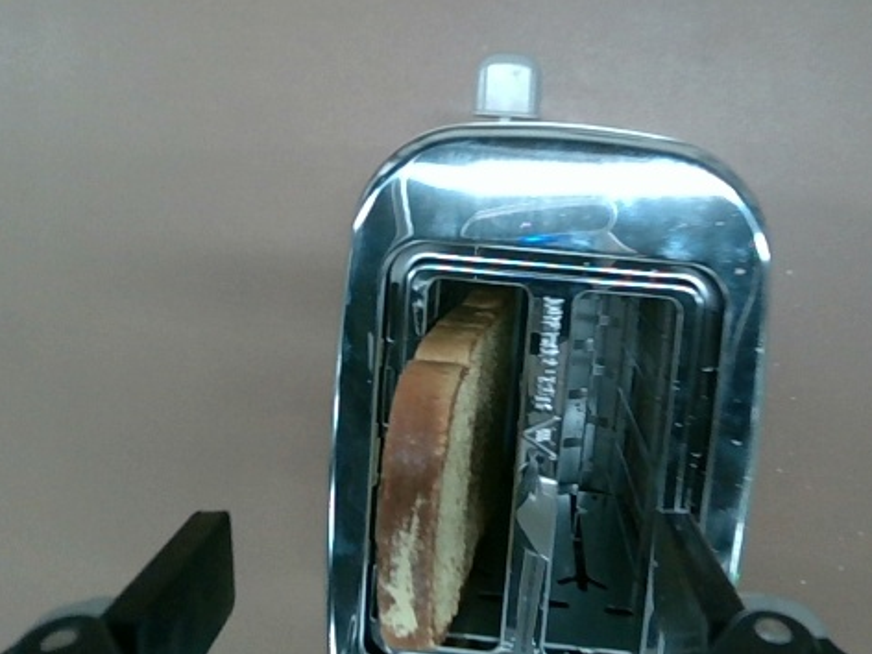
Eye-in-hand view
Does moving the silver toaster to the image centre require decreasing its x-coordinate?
yes
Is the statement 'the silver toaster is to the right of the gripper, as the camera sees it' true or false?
true
